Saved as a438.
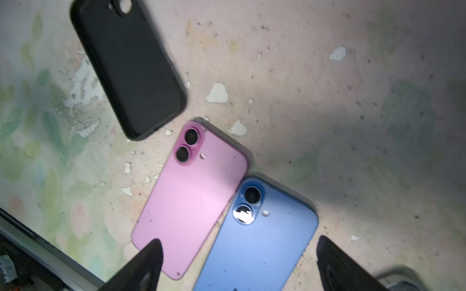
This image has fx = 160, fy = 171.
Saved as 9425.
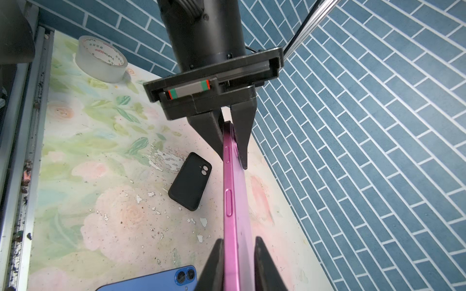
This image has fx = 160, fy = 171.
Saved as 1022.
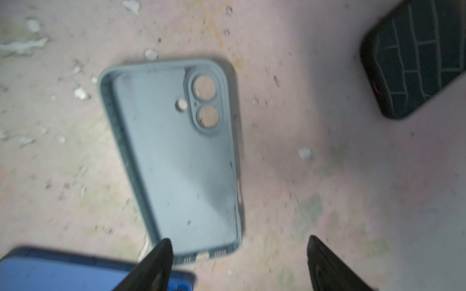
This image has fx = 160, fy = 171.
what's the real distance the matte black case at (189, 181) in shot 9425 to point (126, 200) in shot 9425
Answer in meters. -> 0.144 metres
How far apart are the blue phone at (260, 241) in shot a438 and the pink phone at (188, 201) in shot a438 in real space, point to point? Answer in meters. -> 0.076 metres
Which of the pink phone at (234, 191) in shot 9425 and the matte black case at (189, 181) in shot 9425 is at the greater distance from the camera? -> the matte black case
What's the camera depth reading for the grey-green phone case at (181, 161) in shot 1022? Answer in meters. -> 0.124 metres
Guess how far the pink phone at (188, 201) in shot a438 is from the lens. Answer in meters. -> 0.164 metres
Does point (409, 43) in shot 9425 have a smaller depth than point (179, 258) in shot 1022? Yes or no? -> no
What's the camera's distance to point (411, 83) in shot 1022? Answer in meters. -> 0.123 metres
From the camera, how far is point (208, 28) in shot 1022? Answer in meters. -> 0.100 metres
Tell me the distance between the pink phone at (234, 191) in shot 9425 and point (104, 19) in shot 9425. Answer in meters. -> 0.607 metres
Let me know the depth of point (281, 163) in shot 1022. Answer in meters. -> 0.140 metres
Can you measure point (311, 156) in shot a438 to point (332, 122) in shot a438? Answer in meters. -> 0.030 metres
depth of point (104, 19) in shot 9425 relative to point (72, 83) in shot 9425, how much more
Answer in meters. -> 0.102 metres
